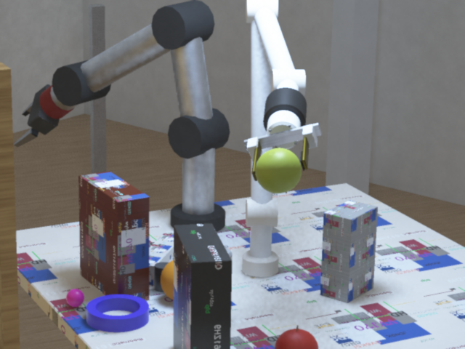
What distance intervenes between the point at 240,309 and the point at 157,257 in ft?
0.693

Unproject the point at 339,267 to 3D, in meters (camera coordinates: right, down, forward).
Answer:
(0.190, 0.164, 2.326)

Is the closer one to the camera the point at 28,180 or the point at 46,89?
the point at 46,89

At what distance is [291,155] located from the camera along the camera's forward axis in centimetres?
206.8

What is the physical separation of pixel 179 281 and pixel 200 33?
698mm

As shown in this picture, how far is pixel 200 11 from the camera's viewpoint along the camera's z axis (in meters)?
2.589

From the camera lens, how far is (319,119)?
601.0 cm

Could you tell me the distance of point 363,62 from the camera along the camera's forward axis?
5.457m

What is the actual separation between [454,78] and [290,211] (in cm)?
288.0

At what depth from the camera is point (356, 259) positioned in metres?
2.328

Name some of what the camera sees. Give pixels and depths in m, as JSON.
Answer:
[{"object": "box", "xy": [114, 235], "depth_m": 2.273}]

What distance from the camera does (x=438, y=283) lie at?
2.430m

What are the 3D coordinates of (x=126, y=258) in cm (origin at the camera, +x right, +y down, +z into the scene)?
(-18.5, 14.6, 228.2)

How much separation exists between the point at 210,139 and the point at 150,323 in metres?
0.501

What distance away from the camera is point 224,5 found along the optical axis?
20.353ft

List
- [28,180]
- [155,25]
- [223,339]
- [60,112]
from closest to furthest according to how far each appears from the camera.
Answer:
[223,339] → [155,25] → [60,112] → [28,180]

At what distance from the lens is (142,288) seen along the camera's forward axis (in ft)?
7.597

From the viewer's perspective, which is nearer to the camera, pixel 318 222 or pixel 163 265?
pixel 163 265
